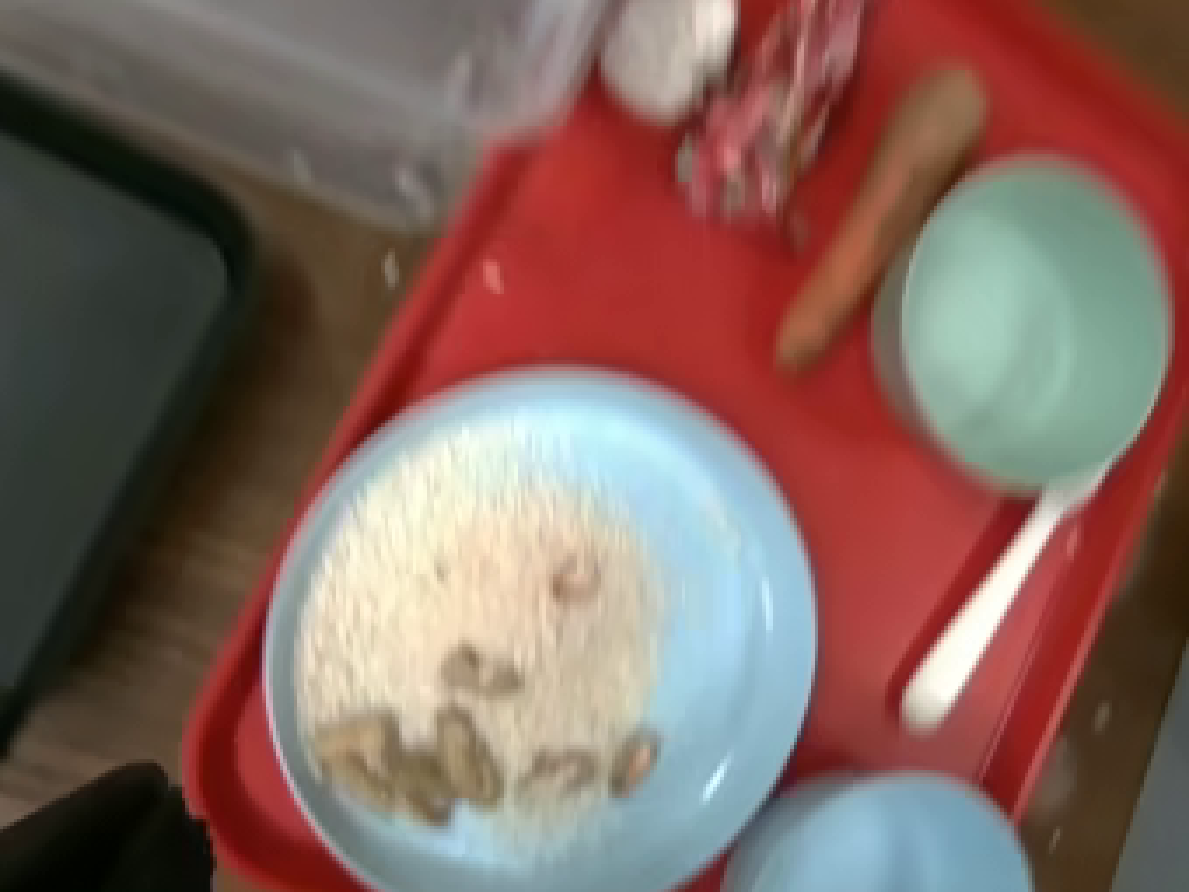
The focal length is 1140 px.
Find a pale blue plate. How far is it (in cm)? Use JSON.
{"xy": [627, 439], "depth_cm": 39.2}
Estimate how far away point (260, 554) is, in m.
0.359
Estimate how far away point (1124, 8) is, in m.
0.490
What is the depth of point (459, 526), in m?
0.374
